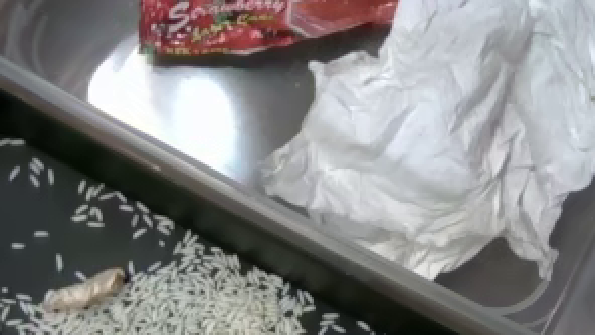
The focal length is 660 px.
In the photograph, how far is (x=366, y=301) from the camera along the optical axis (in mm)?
280

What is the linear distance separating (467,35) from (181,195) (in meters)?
0.140

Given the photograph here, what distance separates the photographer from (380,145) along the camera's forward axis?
270 mm

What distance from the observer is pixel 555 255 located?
0.888ft

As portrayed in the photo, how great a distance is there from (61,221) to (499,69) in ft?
0.660

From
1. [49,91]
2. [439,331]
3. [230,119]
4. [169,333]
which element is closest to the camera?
[49,91]

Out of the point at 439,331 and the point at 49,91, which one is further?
the point at 439,331

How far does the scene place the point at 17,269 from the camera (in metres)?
0.303

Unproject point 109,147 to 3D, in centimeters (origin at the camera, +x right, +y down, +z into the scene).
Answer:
(-7.4, -0.7, 28.8)

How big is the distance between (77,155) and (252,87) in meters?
0.082

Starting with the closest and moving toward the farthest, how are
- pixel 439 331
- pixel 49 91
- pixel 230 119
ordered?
pixel 49 91
pixel 439 331
pixel 230 119

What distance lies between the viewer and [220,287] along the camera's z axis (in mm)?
294

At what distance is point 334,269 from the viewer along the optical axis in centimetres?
27.7

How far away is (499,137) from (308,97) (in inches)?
3.69

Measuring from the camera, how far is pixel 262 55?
0.327 metres

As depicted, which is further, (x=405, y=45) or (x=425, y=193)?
(x=405, y=45)

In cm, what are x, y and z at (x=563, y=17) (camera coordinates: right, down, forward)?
(12.2, -7.0, 29.1)

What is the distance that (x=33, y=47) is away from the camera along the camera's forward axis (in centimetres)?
33.5

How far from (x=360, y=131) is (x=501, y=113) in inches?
2.47

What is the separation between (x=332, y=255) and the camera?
0.227 metres

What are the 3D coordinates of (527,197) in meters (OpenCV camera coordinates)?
(0.099, 0.012, 0.271)

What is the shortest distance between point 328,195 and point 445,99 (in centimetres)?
6.2

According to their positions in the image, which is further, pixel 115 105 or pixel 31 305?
pixel 115 105
